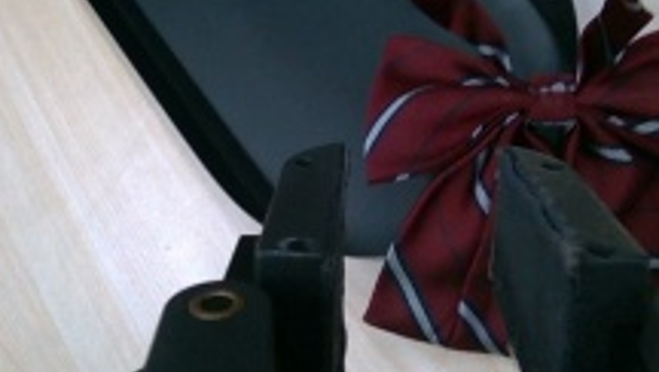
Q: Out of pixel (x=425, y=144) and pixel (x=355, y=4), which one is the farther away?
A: Pixel (x=355, y=4).
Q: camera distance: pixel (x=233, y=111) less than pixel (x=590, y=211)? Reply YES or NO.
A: NO.
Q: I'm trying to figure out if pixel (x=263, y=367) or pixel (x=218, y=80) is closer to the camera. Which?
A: Pixel (x=263, y=367).
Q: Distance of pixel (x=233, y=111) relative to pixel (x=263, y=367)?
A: 9.4 inches.
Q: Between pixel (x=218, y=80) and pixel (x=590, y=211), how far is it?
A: 9.3 inches.
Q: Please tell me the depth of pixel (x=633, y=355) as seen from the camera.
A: 2.9 inches.
